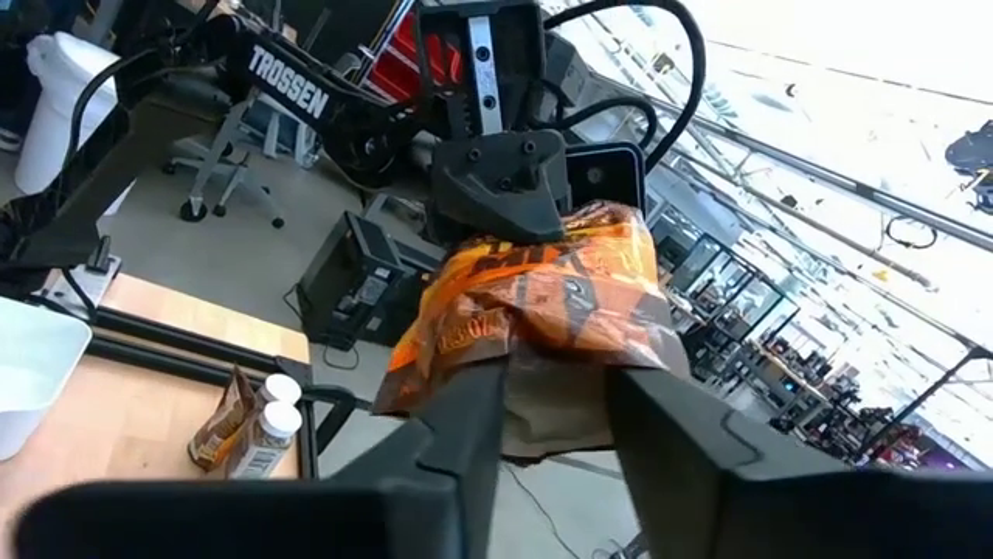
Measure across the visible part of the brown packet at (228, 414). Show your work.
True size ≈ 11.7 cm
Opposite edges: (199, 465), (248, 380)
Apparent size = √((248 - 199)² + (465 - 380)²) = 98 px
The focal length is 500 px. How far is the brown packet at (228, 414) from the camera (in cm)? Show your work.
Depth = focal length · true size / apparent size = 500 · 11.7 / 98 = 59.7 cm
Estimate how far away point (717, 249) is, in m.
4.895
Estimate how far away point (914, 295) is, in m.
4.131
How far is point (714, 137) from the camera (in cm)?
484.7
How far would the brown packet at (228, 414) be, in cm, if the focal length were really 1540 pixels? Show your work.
Depth = focal length · true size / apparent size = 1540 · 11.7 / 98 = 183.9 cm
